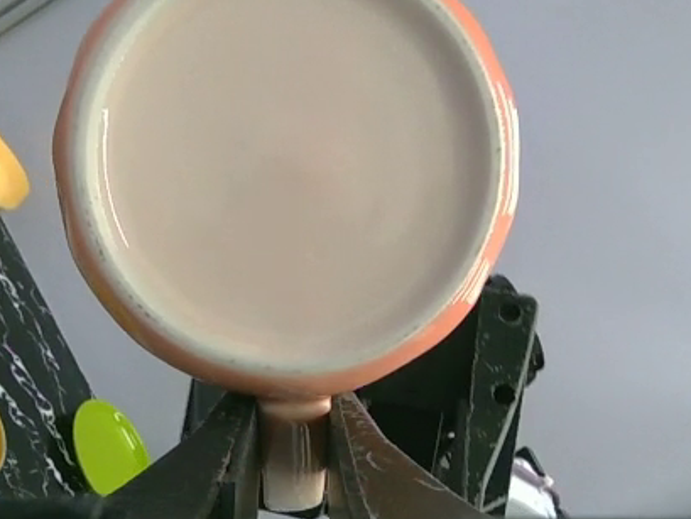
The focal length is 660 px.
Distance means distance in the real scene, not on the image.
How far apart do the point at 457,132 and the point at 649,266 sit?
812mm

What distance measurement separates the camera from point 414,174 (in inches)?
4.53

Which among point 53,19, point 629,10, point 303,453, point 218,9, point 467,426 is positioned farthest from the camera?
point 53,19

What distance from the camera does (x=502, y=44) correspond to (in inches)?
33.39

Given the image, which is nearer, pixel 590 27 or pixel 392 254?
pixel 392 254

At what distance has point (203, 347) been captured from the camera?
0.111 m

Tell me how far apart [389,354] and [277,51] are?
0.055 metres

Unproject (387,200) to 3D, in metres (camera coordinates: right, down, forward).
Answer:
(0.007, -0.010, 0.115)

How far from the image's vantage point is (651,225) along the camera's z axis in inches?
33.12

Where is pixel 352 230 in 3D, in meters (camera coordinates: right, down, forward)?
(0.001, -0.005, 0.116)

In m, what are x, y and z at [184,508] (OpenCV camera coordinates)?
(-0.019, 0.029, 0.073)

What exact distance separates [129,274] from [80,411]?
0.715 meters

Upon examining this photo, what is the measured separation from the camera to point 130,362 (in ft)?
2.900

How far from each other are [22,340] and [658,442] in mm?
793

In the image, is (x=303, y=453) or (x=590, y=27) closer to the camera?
(x=303, y=453)

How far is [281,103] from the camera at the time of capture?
11.3cm

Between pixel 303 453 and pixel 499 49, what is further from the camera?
pixel 499 49

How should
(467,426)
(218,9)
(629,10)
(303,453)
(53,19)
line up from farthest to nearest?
(53,19) → (629,10) → (467,426) → (303,453) → (218,9)

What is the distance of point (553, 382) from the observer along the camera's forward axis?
850 millimetres

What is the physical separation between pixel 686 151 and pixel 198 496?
2.914 feet

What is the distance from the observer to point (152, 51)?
11.0cm

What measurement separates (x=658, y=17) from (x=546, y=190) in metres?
0.239

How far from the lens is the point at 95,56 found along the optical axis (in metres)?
0.108
